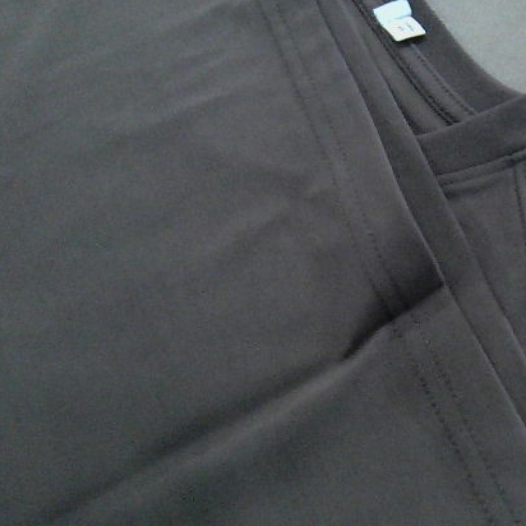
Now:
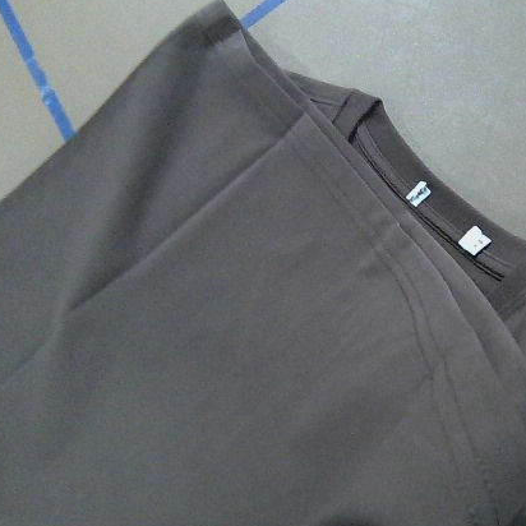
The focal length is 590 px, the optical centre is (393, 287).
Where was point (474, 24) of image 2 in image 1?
out of view
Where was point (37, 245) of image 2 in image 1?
out of view
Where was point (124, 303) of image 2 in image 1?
out of view
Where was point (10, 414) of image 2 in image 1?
out of view
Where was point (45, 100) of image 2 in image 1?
out of view
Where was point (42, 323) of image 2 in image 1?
out of view
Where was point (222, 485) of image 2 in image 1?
out of view
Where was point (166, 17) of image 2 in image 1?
out of view
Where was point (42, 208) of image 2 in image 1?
out of view
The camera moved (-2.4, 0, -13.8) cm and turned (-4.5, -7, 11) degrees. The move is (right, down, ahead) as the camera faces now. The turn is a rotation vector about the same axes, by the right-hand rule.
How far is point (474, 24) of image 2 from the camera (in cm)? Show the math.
Same point in image 1: out of view, so can't triangulate
Depth ≈ 35.5 cm
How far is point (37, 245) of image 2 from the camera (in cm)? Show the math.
Same point in image 1: out of view, so can't triangulate
Depth ≈ 39.2 cm
